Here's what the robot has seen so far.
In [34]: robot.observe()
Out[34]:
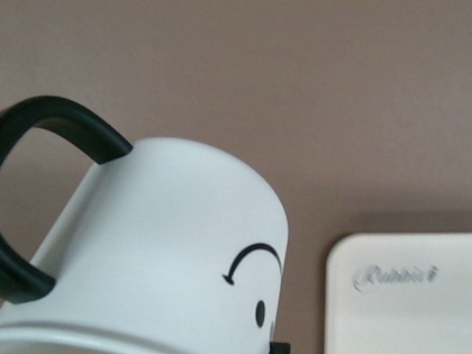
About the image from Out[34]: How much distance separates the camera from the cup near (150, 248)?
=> about 128 millimetres
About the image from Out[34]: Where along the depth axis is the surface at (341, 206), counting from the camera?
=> about 423 millimetres
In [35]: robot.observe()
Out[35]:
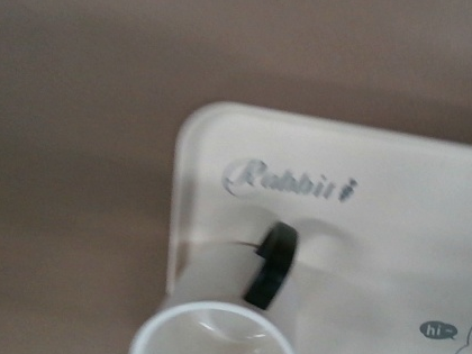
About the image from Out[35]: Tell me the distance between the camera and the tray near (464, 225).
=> about 275 millimetres
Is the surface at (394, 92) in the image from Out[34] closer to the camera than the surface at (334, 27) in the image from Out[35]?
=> nope
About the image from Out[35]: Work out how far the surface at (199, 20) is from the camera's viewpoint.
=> about 272 millimetres
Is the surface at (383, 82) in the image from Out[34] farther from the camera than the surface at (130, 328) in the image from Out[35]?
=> yep
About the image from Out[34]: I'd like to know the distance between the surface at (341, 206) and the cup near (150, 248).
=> about 322 millimetres
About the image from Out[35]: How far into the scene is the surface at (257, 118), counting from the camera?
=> about 279 millimetres
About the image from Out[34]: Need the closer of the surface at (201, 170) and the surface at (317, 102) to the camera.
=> the surface at (201, 170)
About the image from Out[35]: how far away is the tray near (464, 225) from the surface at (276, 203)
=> about 127 millimetres
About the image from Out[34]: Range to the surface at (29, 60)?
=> about 428 millimetres
